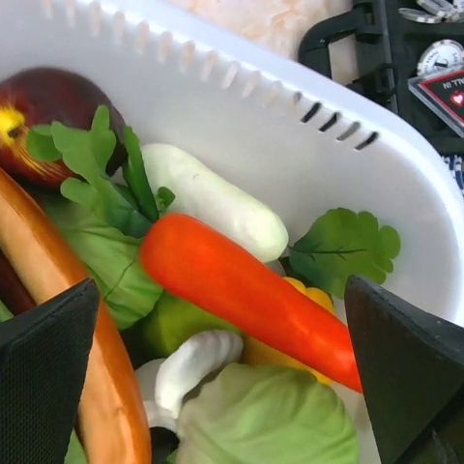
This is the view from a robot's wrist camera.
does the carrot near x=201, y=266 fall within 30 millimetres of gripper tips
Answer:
no
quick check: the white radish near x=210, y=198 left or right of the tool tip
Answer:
left
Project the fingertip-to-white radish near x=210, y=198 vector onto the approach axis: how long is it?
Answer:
about 126 millimetres
